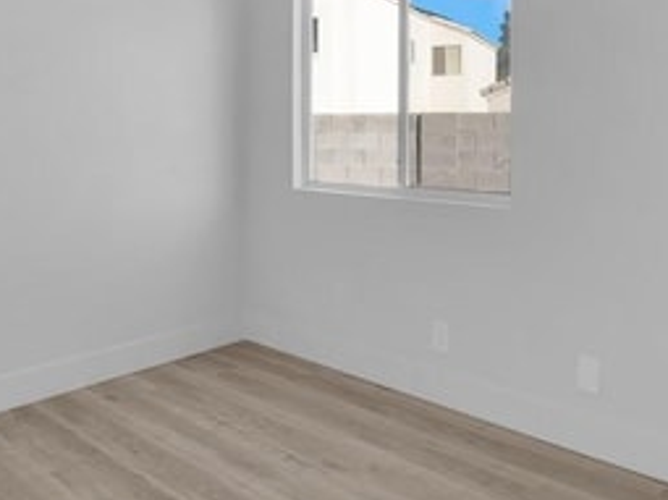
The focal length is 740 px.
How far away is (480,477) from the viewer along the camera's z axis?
271 cm

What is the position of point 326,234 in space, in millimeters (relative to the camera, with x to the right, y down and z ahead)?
(-45, -96, 3721)

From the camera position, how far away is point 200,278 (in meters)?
3.98

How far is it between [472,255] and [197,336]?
1614 mm

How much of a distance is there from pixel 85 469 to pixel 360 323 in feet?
4.67

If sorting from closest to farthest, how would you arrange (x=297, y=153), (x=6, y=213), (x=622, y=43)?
(x=622, y=43)
(x=6, y=213)
(x=297, y=153)

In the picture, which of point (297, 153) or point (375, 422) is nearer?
point (375, 422)

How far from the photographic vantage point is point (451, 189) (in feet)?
10.9

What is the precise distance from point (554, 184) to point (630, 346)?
62cm

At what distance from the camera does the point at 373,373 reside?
360cm

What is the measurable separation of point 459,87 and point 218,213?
1.51 metres

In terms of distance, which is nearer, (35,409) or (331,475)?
(331,475)

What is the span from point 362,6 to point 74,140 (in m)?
1.55

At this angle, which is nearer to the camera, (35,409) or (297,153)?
(35,409)

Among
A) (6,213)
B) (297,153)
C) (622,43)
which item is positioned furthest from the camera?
(297,153)

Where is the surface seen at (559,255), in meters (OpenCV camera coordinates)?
(0.84, 0.00, 2.86)

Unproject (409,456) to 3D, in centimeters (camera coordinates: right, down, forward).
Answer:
(27, 73, 286)

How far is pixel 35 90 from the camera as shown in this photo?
3.11 m

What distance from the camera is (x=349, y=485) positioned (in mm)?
2651

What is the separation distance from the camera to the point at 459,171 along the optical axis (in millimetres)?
3264

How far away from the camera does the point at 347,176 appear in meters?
3.77

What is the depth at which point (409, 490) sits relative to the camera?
262 cm

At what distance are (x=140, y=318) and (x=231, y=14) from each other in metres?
1.68
